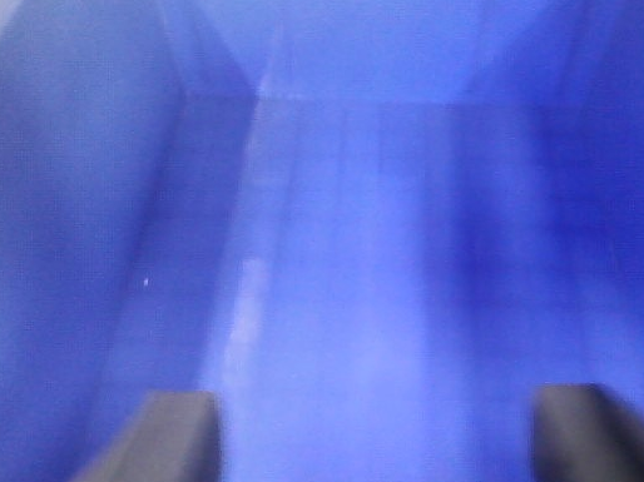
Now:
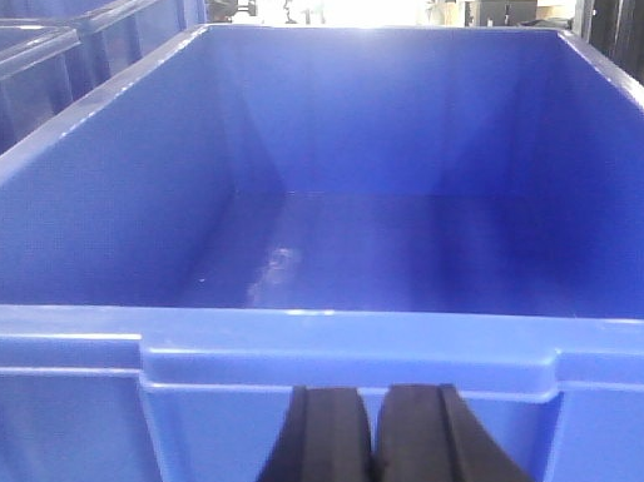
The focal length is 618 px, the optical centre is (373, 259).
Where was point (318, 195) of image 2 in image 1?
[301, 105]
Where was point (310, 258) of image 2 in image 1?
[292, 235]
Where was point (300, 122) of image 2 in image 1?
[270, 5]
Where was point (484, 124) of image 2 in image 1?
[539, 14]
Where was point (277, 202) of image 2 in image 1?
[245, 117]
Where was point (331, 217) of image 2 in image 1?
[319, 150]
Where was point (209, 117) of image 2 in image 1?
[133, 15]
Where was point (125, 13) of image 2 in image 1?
out of view
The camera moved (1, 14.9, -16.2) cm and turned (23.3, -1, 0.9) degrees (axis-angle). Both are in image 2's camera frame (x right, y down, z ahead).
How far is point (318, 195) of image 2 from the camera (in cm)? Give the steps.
In image 1: (301, 105)
Lens distortion: small
Without the rotation = (301, 105) rotated by (-23.3, 1, -0.9) degrees = (313, 361)
Shift in y = 361 - 195 = 166 px
Pixels from centre = 361 - 259 = 102 px
Depth = (focal length * move down - pixels from centre * move ahead) / shift = (618 * 14.9 - 102 * (-16.2)) / 166 = (9208.2 - (-1652.4)) / 166 = 10860.6 / 166 = 65.4 cm
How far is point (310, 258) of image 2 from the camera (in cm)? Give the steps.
In image 1: (292, 235)
Lens distortion: small
Without the rotation = (292, 235) rotated by (-23.3, 1, -0.9) degrees = (299, 498)
Shift in y = 498 - 258 = 240 px
Pixels from centre = 498 - 259 = 239 px
Depth = (focal length * move down - pixels from centre * move ahead) / shift = (618 * 14.9 - 239 * (-16.2)) / 240 = (9208.2 - (-3871.8)) / 240 = 13080 / 240 = 54.5 cm
